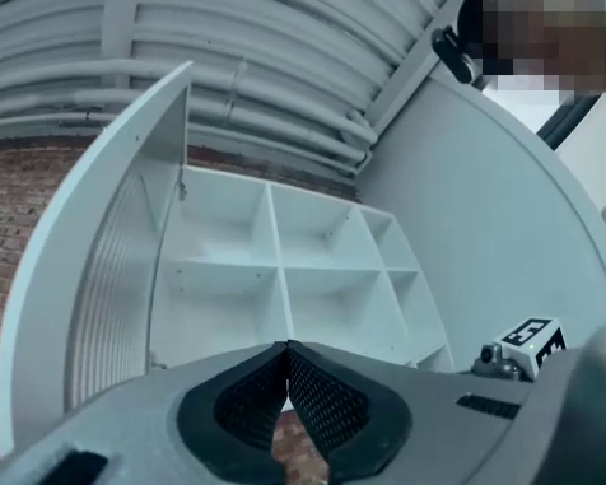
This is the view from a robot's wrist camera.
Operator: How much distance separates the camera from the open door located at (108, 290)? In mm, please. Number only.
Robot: 119
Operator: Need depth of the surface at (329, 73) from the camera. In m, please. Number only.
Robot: 1.093
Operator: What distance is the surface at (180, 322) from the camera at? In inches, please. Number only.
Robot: 18.1
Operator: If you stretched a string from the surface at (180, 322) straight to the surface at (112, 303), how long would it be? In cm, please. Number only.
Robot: 41.6
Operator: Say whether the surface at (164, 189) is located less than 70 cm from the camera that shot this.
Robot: Yes
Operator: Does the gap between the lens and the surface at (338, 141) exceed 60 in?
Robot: No
